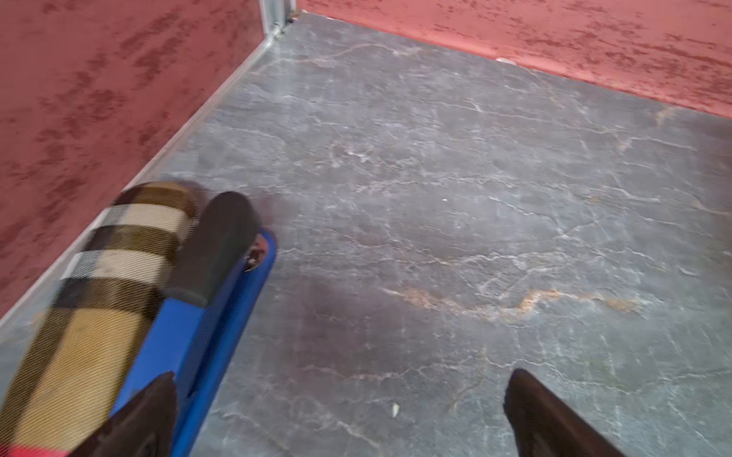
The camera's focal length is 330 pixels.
Q1. Where along the depth axis is the black handle seen at (216, 247), counting from the camera?
A1. The depth is 17.6 centimetres.

Q2. Measure how much further back the surface at (596, 34) is relative to the plaid case seen at (92, 316).
A2. It's 19.8 centimetres farther away.

Q3. For the surface at (169, 164) and the surface at (10, 87), which is farther from the camera?
A3. My answer is the surface at (169, 164).

Q4. Which object, the surface at (535, 233) or the surface at (551, 129), has more distance to the camera?
A4. That would be the surface at (551, 129).

Q5. depth check: the surface at (352, 298) beyond the surface at (721, 1)?
A5. no

Q6. how far between the black handle seen at (216, 247) and the plaid case seen at (92, 316)
A6. 7.3 centimetres or so.

